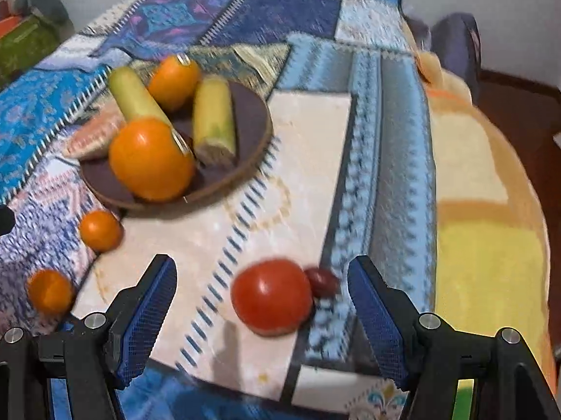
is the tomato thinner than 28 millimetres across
no

